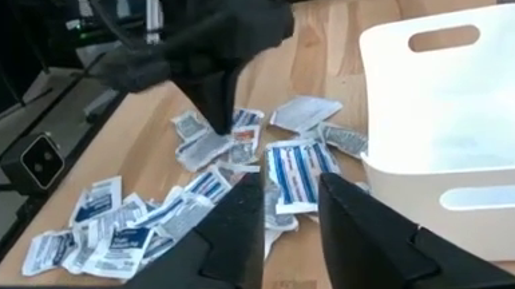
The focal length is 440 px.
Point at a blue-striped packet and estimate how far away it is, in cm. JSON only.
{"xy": [301, 158], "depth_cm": 36.5}
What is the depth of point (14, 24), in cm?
319.5
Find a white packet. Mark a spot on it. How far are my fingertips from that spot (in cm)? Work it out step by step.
Where the fingertips would meet: at (301, 197), depth ≈ 10.9 cm
White packet: at (54, 244), depth ≈ 36.7 cm
Forward = object depth - fingertip depth = 36.7 - 10.9 = 25.8 cm
Right of the fingertips ≈ -18.4 cm
Down from the fingertips ≈ 8.4 cm
Total distance = √(forward² + right² + down²) = √(25.8² + (-18.4)² + 8.4²) = 32.8 cm
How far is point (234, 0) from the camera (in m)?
0.33
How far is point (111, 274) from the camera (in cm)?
31.6
